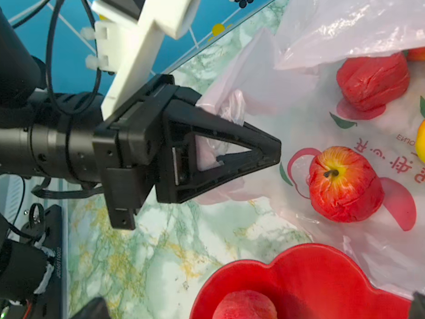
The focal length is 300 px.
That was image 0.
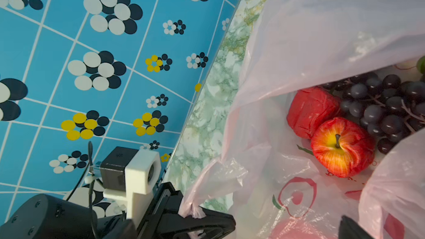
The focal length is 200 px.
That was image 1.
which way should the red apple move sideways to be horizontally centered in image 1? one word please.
left
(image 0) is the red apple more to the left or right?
right
